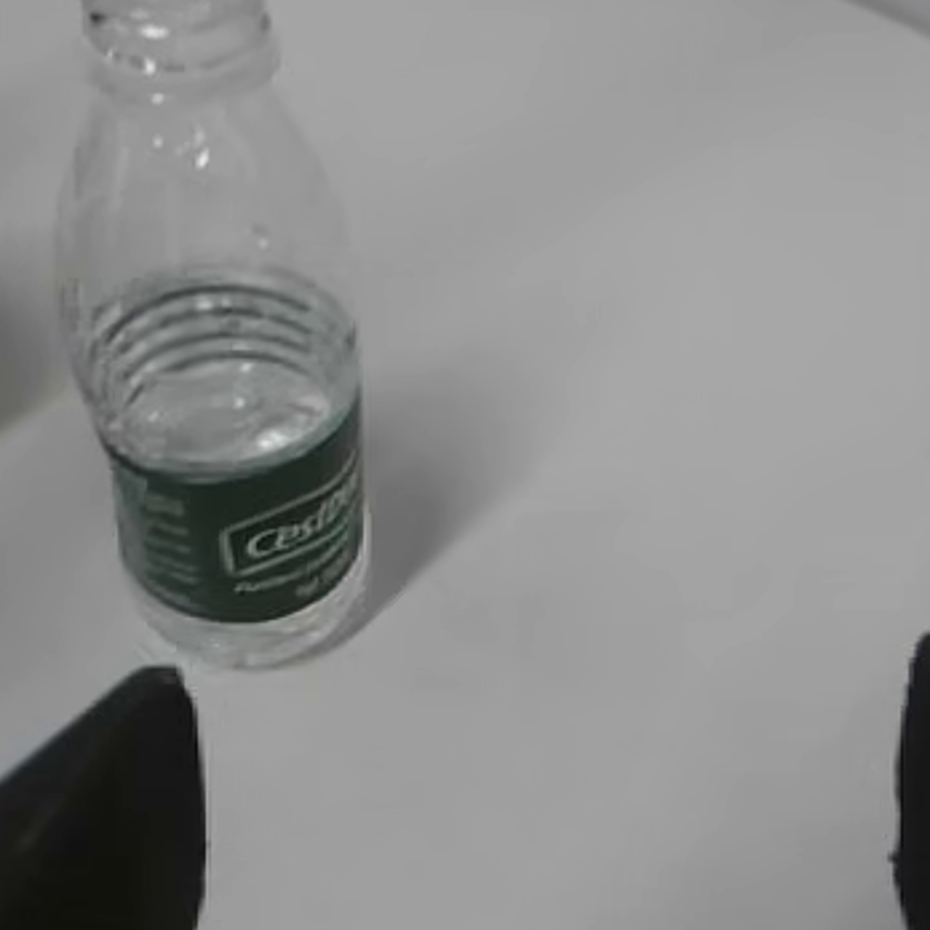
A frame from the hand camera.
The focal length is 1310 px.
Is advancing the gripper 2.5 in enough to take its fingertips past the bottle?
no
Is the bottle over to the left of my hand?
yes
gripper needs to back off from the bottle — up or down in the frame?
down
